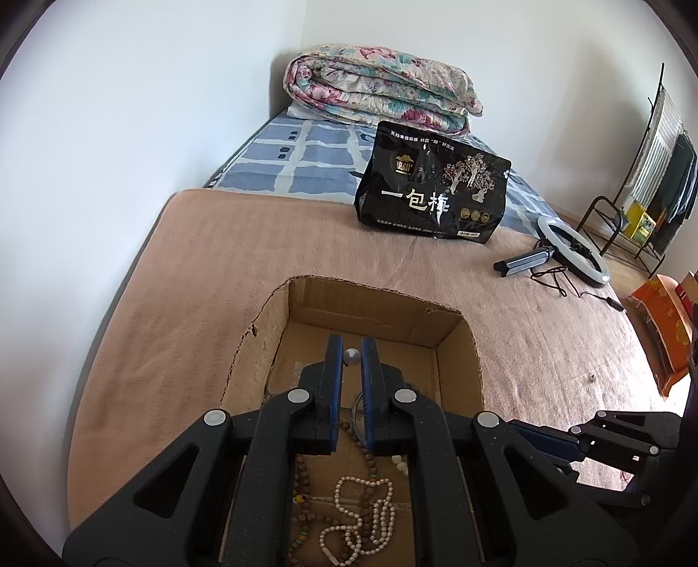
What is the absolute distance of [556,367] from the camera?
0.267m

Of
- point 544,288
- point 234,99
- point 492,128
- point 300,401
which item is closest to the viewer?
point 300,401

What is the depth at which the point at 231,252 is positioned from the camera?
30.8 cm

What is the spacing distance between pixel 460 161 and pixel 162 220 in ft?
1.448

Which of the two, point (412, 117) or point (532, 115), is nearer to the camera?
point (412, 117)

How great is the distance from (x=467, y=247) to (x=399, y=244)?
125 millimetres

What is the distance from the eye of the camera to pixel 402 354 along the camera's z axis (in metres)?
0.252

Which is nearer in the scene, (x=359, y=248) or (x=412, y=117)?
(x=359, y=248)

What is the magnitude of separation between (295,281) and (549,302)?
1.321 feet

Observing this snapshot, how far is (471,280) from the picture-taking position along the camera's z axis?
14.05 inches

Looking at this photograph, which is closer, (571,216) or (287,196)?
(287,196)

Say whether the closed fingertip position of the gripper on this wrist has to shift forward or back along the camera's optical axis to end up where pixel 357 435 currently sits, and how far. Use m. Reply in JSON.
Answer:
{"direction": "forward", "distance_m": 0.059}

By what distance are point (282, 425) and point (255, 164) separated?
0.580m

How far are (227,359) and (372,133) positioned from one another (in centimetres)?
84.3

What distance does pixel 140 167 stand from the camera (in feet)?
0.819

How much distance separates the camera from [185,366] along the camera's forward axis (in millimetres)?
202

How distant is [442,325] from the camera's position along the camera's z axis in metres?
0.237

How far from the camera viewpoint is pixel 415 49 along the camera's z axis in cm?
98.0

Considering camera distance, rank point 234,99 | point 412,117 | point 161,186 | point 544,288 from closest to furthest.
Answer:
1. point 161,186
2. point 544,288
3. point 234,99
4. point 412,117

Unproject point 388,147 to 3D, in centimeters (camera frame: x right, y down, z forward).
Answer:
(5.2, -17.0, 32.9)

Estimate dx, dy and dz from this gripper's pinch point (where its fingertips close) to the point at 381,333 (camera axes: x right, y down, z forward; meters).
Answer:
(0.031, 0.022, 0.126)

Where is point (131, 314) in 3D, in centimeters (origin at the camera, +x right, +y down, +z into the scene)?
(-23.8, 4.3, 21.9)

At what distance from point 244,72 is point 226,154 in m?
0.230

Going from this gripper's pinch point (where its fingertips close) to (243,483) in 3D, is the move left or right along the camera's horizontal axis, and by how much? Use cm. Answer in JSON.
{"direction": "left", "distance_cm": 2.4}

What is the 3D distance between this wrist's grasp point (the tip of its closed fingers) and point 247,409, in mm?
104

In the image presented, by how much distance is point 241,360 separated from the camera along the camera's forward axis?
0.166 metres

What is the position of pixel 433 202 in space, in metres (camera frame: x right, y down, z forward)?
(0.122, -0.106, 0.369)
